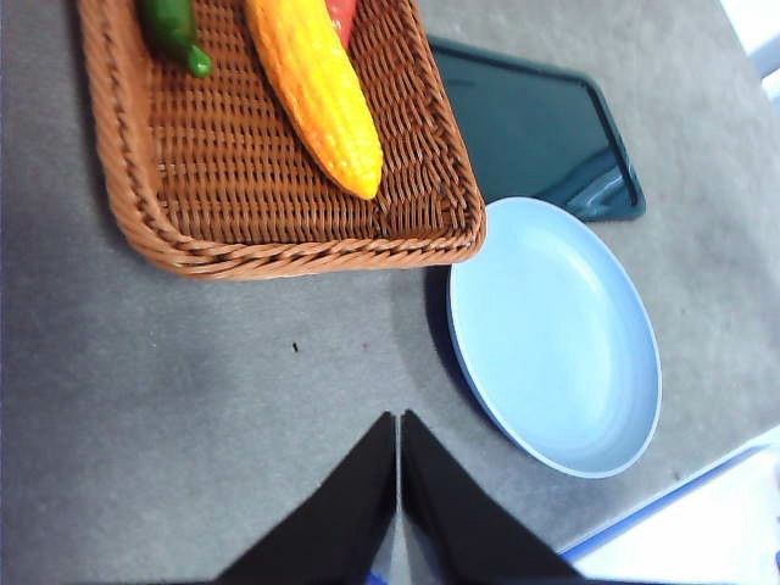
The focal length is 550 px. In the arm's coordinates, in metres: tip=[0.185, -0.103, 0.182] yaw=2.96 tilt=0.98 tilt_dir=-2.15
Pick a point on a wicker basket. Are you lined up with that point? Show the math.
Wicker basket: pixel (184, 250)
Going straight down, the gripper lands at: (215, 520)
Offset right in the image ≈ -0.045 m
Offset up in the image ≈ 0.087 m
Image right, in the arm's axes = (cos(yaw), sin(yaw)) = (cos(2.96), sin(2.96)) = (-0.984, 0.181)
Image up, in the arm's axes = (-sin(yaw), cos(yaw)) = (-0.181, -0.984)
Move = offset right × image right + offset up × image up = -0.045 × (-0.984, 0.181) + 0.087 × (-0.181, -0.984) = (0.029, -0.094) m
Target = tip + move = (0.185, -0.103) + (0.029, -0.094) = (0.214, -0.197) m
Distance to move = √(0.029² + (-0.094)²) = 0.098 m
Lined up (within 0.02 m)? 0.098 ≥ 0.02, so no
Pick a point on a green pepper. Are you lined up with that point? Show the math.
Green pepper: pixel (174, 29)
Going straight down, the gripper lands at: (215, 520)
Offset right in the image ≈ -0.071 m
Offset up in the image ≈ 0.224 m
Image right, in the arm's axes = (cos(yaw), sin(yaw)) = (cos(2.96), sin(2.96)) = (-0.984, 0.181)
Image up, in the arm's axes = (-sin(yaw), cos(yaw)) = (-0.181, -0.984)
Move = offset right × image right + offset up × image up = -0.071 × (-0.984, 0.181) + 0.224 × (-0.181, -0.984) = (0.029, -0.233) m
Target = tip + move = (0.185, -0.103) + (0.029, -0.233) = (0.214, -0.336) m
Distance to move = √(0.029² + (-0.233)²) = 0.235 m
Lined up (within 0.02 m)? 0.235 ≥ 0.02, so no
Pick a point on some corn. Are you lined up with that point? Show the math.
Corn: pixel (315, 92)
Going straight down, the gripper lands at: (215, 520)
Offset right in the image ≈ 0.004 m
Offset up in the image ≈ 0.212 m
Image right, in the arm's axes = (cos(yaw), sin(yaw)) = (cos(2.96), sin(2.96)) = (-0.984, 0.181)
Image up, in the arm's axes = (-sin(yaw), cos(yaw)) = (-0.181, -0.984)
Move = offset right × image right + offset up × image up = 0.004 × (-0.984, 0.181) + 0.212 × (-0.181, -0.984) = (-0.042, -0.208) m
Target = tip + move = (0.185, -0.103) + (-0.042, -0.208) = (0.143, -0.311) m
Distance to move = √((-0.042)² + (-0.208)²) = 0.212 m
Lined up (within 0.02 m)? 0.212 ≥ 0.02, so no
